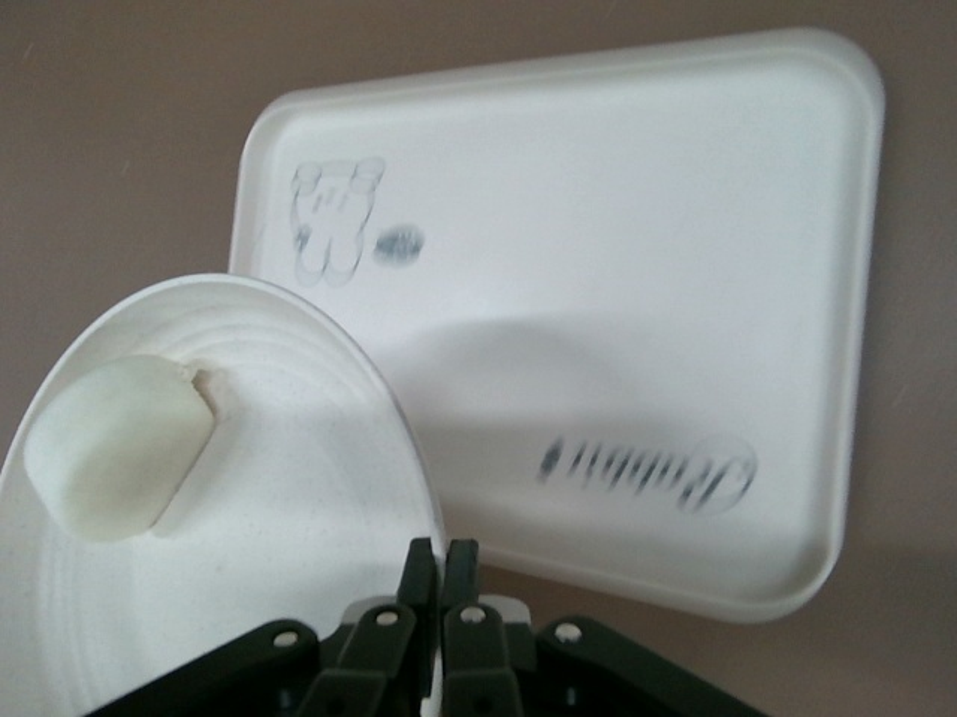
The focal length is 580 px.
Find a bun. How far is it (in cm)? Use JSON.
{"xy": [120, 447], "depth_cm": 18.4}
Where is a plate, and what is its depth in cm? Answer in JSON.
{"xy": [269, 508], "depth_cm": 19.3}
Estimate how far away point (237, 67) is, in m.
0.34
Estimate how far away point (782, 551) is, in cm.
21.7
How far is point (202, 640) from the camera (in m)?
0.20
